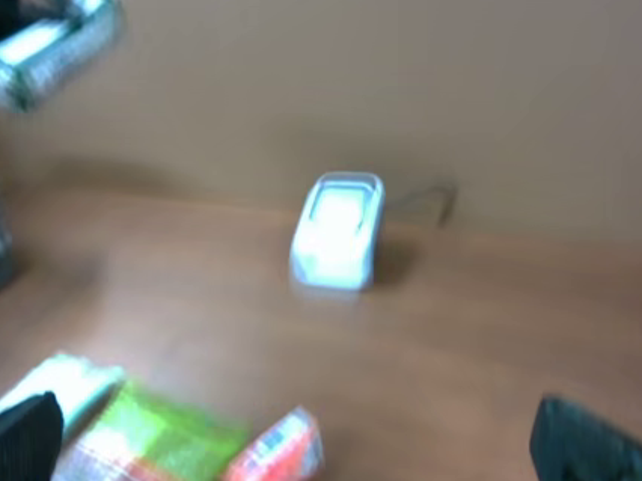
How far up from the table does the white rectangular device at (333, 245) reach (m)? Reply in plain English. It stands 0.092 m high.
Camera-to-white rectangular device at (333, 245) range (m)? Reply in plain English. The depth is 0.575 m.
